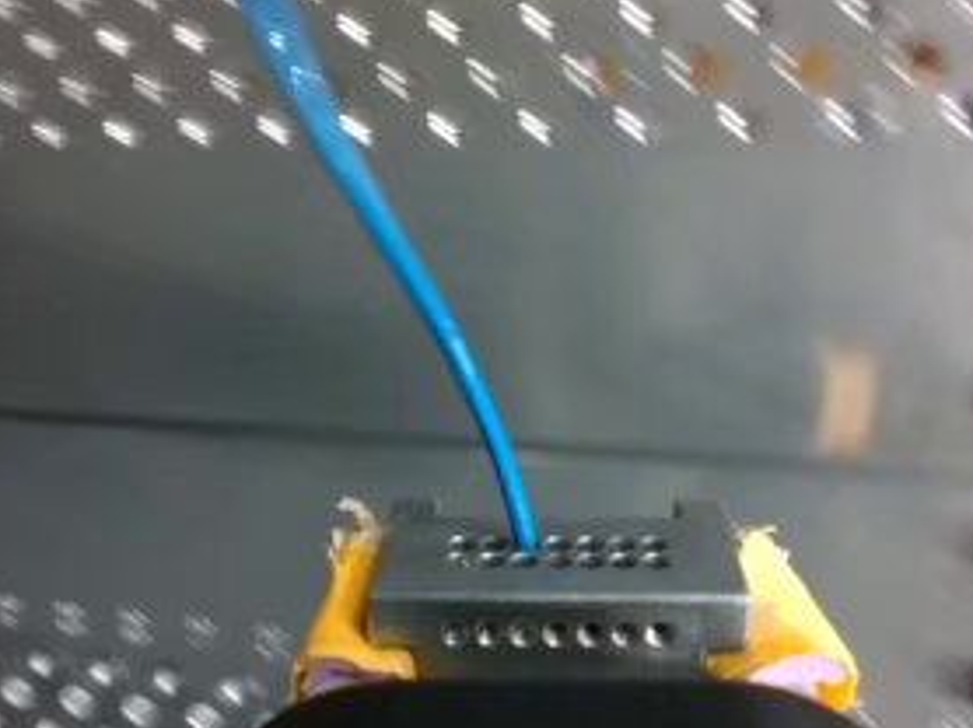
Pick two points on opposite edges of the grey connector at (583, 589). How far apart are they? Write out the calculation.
Actual size ≈ 4.1 cm
Endpoints: (372, 589), (743, 589)
Size in the image = 743 - 372 = 371 px
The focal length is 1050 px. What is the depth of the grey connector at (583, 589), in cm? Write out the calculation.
Distance from the camera = focal length * actual size / size in the image = 1050 * 4.1 / 371 = 11.6 cm
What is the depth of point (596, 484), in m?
0.228
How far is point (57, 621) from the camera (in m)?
0.281
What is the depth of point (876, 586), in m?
0.215
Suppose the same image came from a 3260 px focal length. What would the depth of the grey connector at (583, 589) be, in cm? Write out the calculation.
Distance from the camera = focal length * actual size / size in the image = 3260 * 4.1 / 371 = 36.0 cm
